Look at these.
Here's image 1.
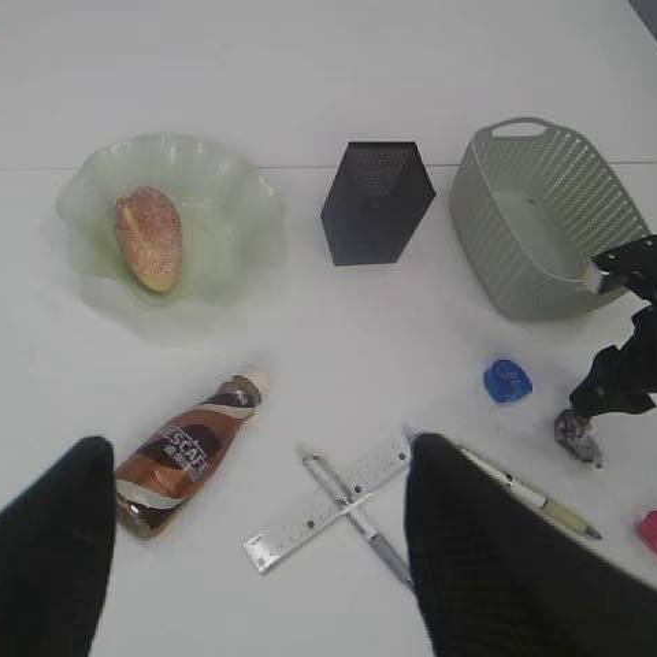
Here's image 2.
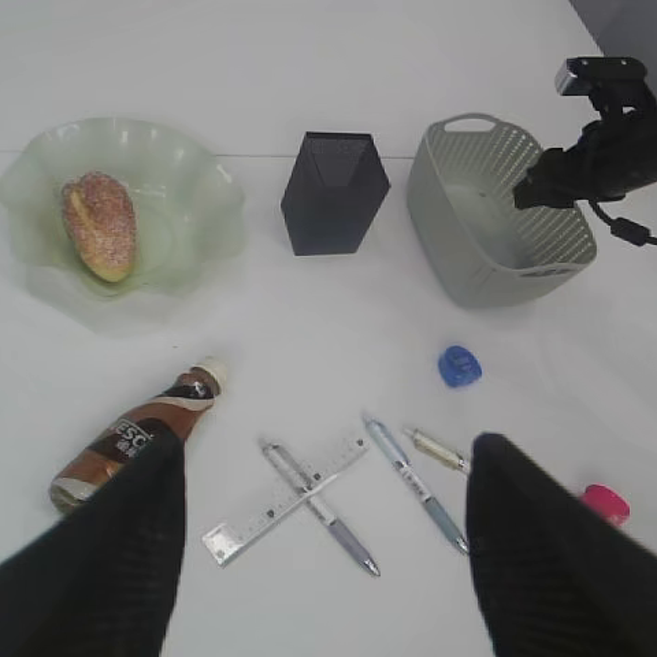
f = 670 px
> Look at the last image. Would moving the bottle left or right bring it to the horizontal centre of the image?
right
